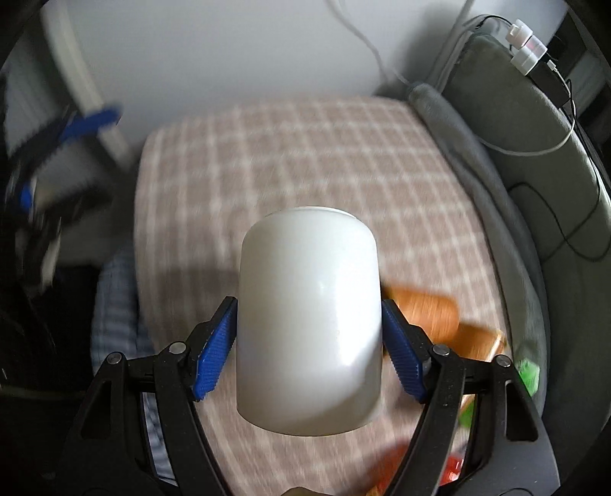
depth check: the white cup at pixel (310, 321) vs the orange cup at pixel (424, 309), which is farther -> The orange cup.
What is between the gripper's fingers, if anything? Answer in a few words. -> A smooth white cylindrical object
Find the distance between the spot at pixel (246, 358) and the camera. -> About 8.2 centimetres.
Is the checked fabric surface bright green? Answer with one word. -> No
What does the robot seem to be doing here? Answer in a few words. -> Picking up or moving an object
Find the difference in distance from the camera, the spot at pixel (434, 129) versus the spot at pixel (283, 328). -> About 22.8 centimetres.
